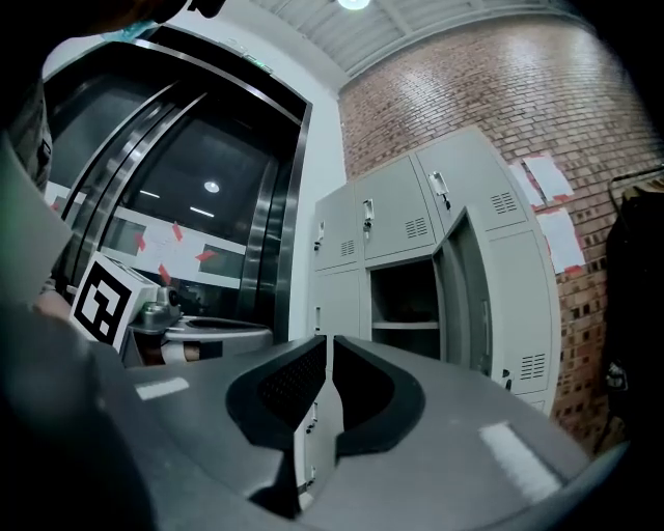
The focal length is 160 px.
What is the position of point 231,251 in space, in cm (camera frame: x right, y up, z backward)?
(-52.8, 4.6, -75.2)

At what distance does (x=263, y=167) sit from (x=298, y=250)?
28.08 inches

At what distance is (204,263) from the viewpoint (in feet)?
2.11

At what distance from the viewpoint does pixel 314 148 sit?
115.6 centimetres

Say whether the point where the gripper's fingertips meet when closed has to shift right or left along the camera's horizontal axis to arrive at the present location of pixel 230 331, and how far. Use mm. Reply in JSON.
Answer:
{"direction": "left", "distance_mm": 87}

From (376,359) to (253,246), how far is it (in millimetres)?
916

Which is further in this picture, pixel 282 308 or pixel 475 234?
pixel 282 308

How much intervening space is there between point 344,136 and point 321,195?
1298mm

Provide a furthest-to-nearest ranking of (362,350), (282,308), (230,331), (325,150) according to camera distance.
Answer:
(325,150) → (282,308) → (230,331) → (362,350)

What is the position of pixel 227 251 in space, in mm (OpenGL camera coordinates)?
(-543, 45, -736)

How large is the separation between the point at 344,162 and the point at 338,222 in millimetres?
1189

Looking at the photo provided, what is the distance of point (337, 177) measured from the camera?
129.5cm

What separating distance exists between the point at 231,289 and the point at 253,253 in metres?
0.23

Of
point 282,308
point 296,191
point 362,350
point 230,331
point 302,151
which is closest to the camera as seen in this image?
point 362,350

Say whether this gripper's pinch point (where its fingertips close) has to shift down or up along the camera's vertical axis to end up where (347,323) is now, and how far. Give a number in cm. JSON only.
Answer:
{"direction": "down", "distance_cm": 19.6}

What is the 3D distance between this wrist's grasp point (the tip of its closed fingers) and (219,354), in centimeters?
9.7

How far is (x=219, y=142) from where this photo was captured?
0.76 meters

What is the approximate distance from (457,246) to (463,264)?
1.76 inches

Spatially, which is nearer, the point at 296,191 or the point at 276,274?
the point at 276,274

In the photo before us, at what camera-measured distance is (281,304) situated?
66.8 centimetres

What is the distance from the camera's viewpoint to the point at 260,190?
94.4 cm

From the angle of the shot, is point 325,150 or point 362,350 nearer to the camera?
point 362,350

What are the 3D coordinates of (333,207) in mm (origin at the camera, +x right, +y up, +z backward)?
(13, 280, -816)

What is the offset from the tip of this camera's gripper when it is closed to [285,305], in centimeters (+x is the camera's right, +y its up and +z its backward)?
(-19.8, -15.3, -57.2)

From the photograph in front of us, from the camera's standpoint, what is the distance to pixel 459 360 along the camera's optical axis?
0.789 feet

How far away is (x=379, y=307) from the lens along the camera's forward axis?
2.097ft

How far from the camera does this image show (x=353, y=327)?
0.57 m
